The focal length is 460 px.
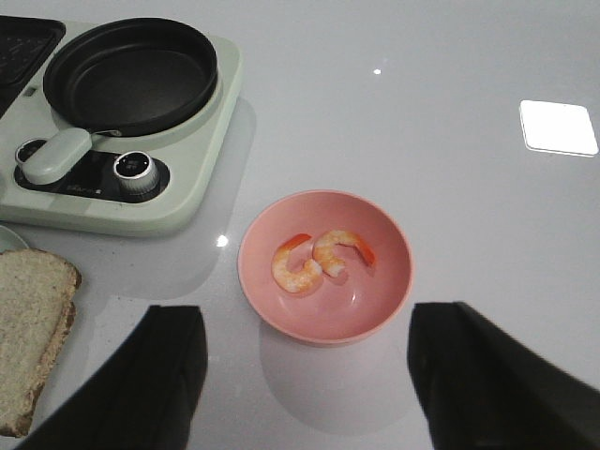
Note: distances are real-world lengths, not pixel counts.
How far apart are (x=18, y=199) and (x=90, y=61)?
0.595 feet

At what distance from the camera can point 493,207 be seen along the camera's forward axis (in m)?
0.456

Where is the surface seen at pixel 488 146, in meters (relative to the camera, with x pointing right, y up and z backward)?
(0.208, 0.073, -0.503)

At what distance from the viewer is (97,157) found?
1.348ft

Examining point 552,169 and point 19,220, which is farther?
point 552,169

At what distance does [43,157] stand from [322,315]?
252 mm

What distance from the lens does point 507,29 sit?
0.627m

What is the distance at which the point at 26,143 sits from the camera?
394mm

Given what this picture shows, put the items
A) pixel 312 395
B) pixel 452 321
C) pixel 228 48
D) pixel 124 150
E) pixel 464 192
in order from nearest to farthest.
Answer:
pixel 452 321, pixel 312 395, pixel 124 150, pixel 464 192, pixel 228 48

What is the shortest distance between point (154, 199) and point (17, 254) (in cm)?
12.0

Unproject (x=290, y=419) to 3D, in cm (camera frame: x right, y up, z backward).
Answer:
(-0.5, -15.2, -34.4)

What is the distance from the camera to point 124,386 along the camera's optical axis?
0.267ft

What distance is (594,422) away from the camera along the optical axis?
0.068 m

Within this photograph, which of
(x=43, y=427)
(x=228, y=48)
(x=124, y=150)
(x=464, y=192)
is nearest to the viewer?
(x=43, y=427)

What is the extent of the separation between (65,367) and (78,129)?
0.192 m

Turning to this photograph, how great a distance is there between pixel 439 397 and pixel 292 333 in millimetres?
234

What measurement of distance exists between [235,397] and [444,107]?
0.390 meters

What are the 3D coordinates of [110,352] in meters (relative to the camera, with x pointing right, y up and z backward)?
(-0.150, -0.111, -0.374)

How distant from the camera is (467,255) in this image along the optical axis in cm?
42.4

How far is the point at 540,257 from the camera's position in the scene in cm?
42.4

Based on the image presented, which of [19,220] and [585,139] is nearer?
[19,220]

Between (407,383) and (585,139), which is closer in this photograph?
(407,383)

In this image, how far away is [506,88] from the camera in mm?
558
